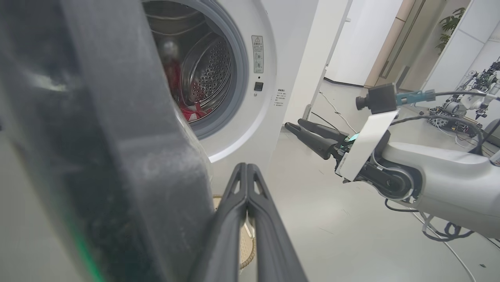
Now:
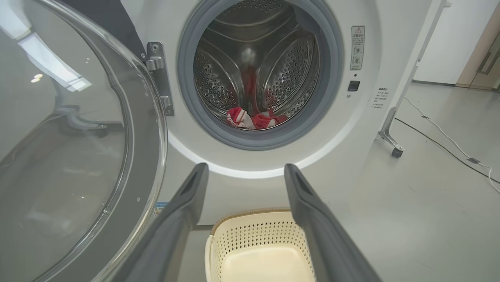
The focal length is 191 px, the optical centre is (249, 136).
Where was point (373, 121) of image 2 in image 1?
[276, 116]
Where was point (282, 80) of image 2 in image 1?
[207, 75]
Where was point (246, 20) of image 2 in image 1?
[167, 14]
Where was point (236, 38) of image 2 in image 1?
[156, 30]
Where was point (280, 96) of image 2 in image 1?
[207, 90]
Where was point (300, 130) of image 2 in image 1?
[216, 124]
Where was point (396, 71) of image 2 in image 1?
[290, 76]
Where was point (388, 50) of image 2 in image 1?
[282, 58]
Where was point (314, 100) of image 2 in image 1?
[227, 97]
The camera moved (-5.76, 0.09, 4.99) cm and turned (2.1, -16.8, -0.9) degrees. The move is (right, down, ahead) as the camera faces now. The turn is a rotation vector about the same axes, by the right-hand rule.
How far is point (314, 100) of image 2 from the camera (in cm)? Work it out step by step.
Same point in image 1: (227, 97)
Lens distortion: small
Corrected for the turn = (227, 97) rotated by (-2.1, 16.8, 0.9) degrees = (284, 104)
Shift in x = 284 - 314 = -30 px
Pixels from centre = 284 - 249 = 35 px
Depth = (focal length * move right - pixels from centre * move ahead) / shift = (191 * (-5.76) - 35 * 4.99) / (-30) = (-1100.16 - 174.65) / (-30) = -1274.81 / (-30) = 42.5 cm
